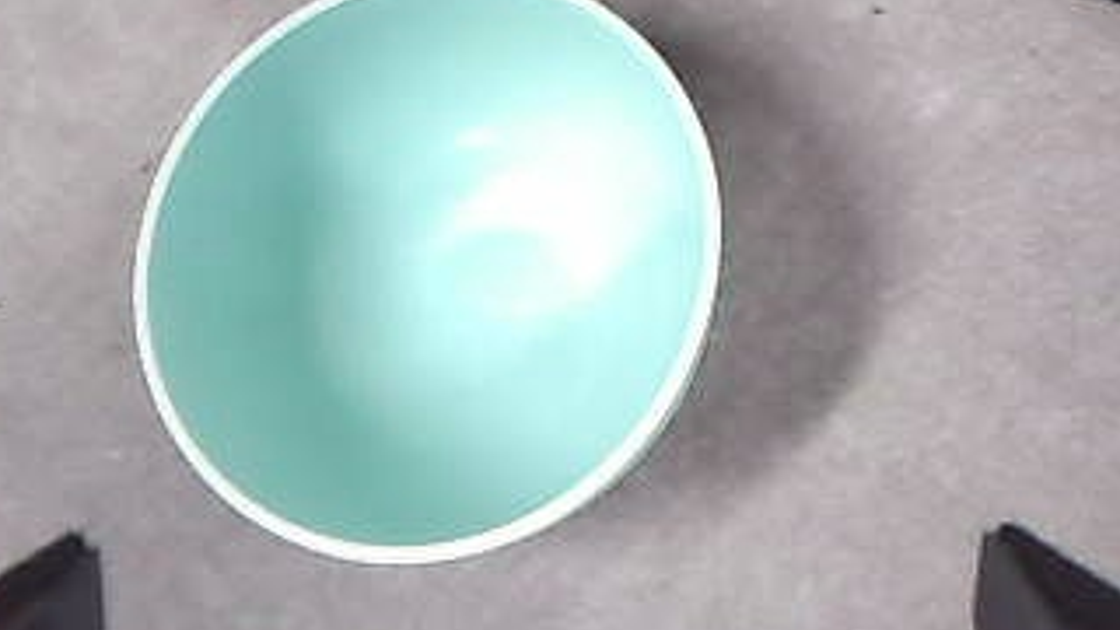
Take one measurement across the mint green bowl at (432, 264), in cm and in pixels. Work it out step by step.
True size ≈ 12.0 cm
Edge pixels: (134, 264), (719, 264)
Size in the image = 719 - 134 = 585 px
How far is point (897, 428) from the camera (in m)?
0.32
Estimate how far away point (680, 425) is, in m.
0.34
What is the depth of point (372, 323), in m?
0.35
